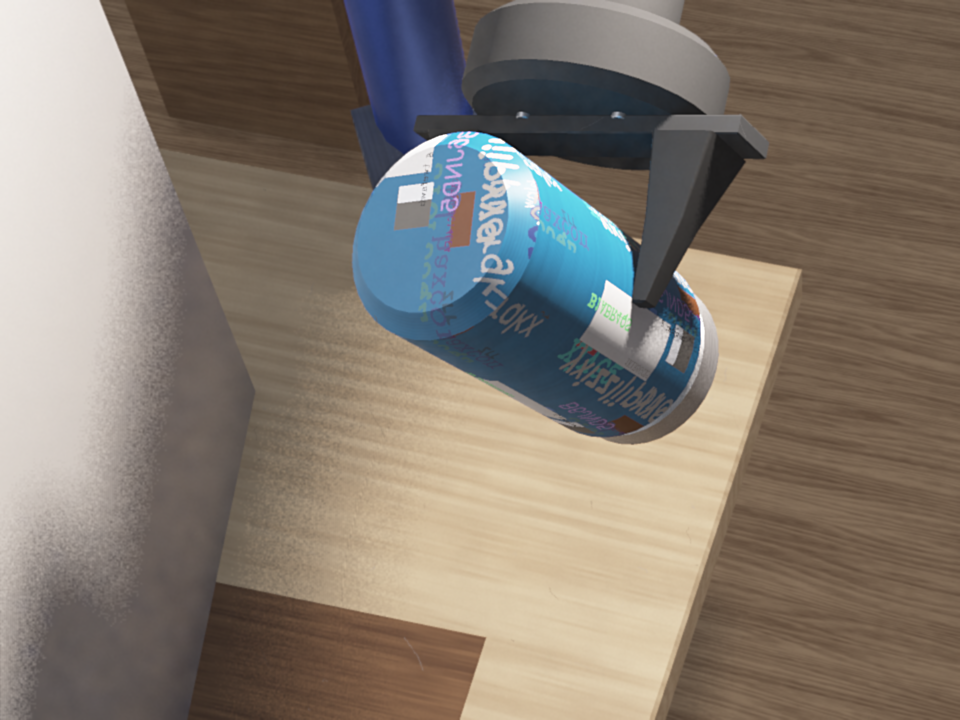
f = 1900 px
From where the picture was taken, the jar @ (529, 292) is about 51 centimeters away.
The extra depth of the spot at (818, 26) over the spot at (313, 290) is 136 centimeters.
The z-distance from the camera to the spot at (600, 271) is 54 centimeters.
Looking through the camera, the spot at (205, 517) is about 94 centimeters away.
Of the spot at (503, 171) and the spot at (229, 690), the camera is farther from the spot at (229, 690).
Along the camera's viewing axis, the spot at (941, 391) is 208 centimeters out.
